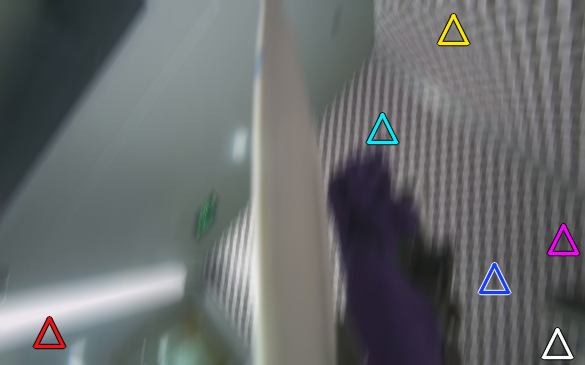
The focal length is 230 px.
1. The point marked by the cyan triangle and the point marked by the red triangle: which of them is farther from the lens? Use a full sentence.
Of the point marked by the cyan triangle and the point marked by the red triangle, the one with the larger depth is the point marked by the cyan triangle.
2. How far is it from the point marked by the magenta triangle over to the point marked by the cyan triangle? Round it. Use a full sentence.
The point marked by the cyan triangle lies at a distance from the point marked by the magenta triangle of about 0.53 m.
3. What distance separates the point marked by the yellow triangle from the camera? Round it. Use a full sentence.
Relative to the camera, the point marked by the yellow triangle sits at a depth of 0.50 m.
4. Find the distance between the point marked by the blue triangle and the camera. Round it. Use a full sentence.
From where the picture was taken, the point marked by the blue triangle is about 0.56 m away.
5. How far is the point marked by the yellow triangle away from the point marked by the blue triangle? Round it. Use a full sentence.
The real-world distance between the point marked by the yellow triangle and the point marked by the blue triangle is approximately 0.59 m.
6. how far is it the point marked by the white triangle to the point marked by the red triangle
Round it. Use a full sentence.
Taking depth into account, the point marked by the white triangle and the point marked by the red triangle are 1.15 m apart.
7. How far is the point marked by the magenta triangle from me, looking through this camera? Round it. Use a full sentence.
The point marked by the magenta triangle lies at roughly 0.53 m from the camera.
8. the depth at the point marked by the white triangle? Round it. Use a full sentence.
From where the picture was taken, the point marked by the white triangle is about 0.49 m away.
